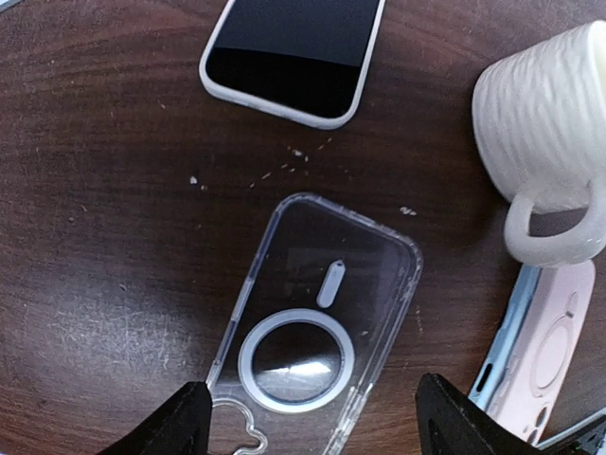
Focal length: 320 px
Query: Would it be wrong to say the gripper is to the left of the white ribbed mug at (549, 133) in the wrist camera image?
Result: no
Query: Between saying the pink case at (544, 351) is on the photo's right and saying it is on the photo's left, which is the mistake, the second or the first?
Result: the second
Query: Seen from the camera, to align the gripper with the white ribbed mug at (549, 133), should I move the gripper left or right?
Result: right
